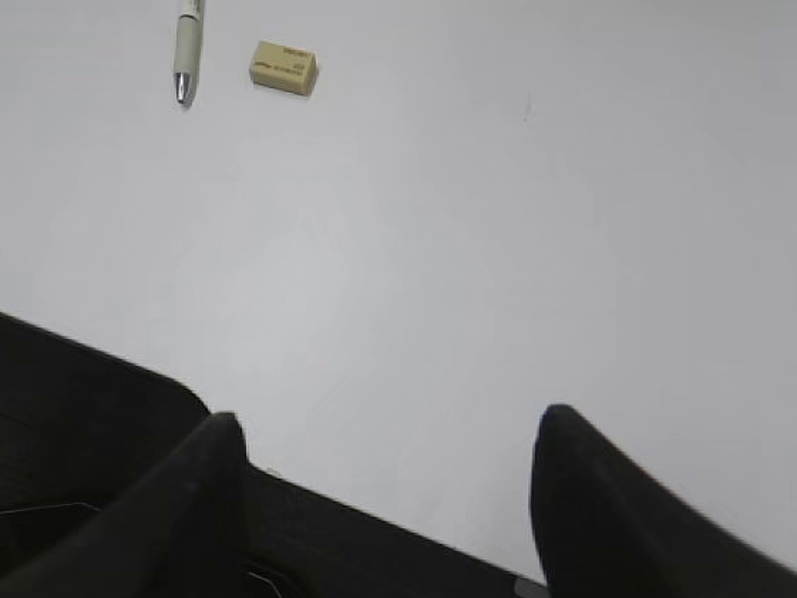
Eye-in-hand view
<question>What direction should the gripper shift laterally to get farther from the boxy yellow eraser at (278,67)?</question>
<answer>right</answer>
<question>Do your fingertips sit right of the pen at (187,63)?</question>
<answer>yes</answer>
